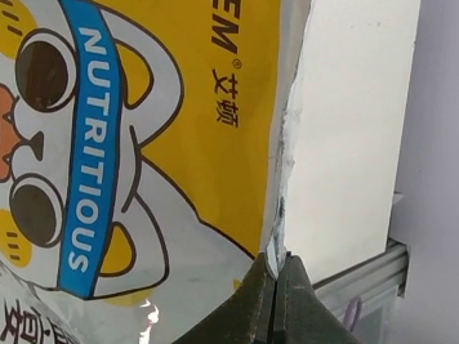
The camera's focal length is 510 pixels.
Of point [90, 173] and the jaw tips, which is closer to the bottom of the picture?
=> the jaw tips
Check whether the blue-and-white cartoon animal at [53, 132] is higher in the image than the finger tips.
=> yes
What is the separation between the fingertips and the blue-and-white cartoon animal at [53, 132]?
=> approx. 9.1 centimeters
